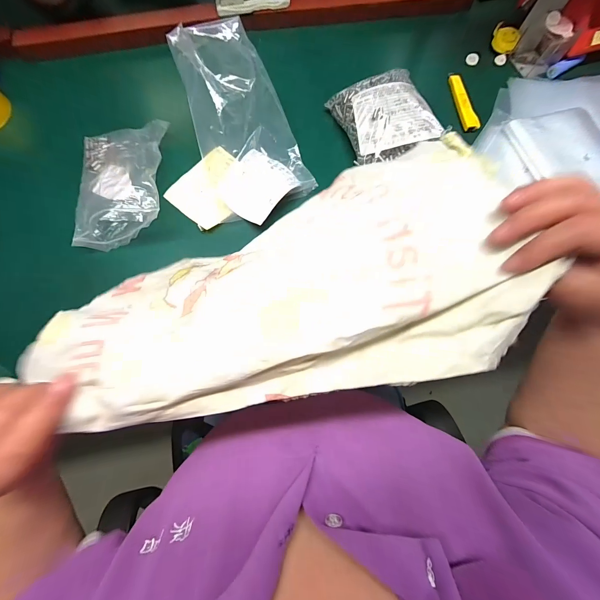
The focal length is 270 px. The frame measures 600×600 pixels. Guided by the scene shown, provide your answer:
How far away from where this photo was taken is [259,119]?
0.390 meters

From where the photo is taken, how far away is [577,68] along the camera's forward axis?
47.0 centimetres

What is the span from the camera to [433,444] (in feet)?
0.837

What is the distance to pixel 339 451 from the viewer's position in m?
0.255

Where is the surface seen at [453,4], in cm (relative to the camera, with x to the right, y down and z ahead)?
(28.2, -54.0, 49.3)

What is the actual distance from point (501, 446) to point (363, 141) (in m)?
0.418

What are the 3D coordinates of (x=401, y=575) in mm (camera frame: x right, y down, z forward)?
(59, 160, 157)

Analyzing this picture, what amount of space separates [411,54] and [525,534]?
0.654 m

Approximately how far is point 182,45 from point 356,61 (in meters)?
0.292

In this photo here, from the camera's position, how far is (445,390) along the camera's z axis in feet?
1.649

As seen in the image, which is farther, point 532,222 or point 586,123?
point 586,123

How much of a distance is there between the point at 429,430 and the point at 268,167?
15.47 inches

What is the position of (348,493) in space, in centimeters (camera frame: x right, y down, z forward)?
(3.9, 15.7, 21.9)

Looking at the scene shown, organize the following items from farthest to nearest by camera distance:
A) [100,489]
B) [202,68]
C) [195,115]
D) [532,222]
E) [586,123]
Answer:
[100,489], [586,123], [195,115], [202,68], [532,222]

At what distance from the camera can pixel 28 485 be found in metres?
0.232

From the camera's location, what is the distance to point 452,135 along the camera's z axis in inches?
12.14

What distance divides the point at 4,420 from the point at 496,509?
319 millimetres

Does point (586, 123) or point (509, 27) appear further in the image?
point (509, 27)

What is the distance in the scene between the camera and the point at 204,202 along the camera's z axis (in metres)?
0.397

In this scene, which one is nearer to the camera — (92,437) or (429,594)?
(429,594)

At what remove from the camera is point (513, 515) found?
18.5 centimetres

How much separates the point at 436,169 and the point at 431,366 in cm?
20.5

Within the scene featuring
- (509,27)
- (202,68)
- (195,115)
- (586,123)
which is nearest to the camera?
(202,68)
